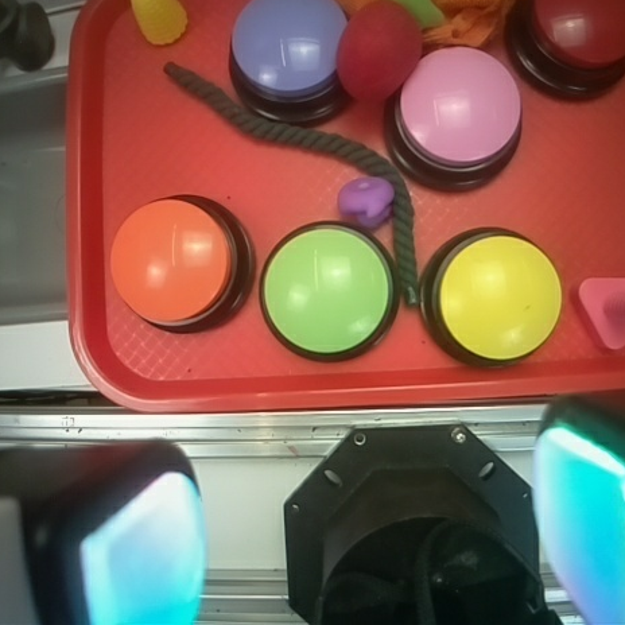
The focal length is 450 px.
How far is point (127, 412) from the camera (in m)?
0.292
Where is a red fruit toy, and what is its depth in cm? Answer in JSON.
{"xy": [379, 49], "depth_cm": 22.6}
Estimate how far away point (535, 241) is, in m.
0.289
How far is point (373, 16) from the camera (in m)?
0.225
